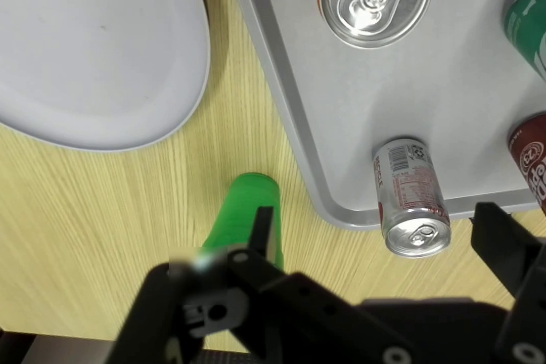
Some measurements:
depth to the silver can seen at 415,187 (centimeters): 31.1
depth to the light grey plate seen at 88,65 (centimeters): 32.3
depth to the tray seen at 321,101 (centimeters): 33.9
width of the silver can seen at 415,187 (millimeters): 54
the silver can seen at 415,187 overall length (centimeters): 11.2
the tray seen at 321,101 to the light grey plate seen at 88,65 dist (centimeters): 20.7
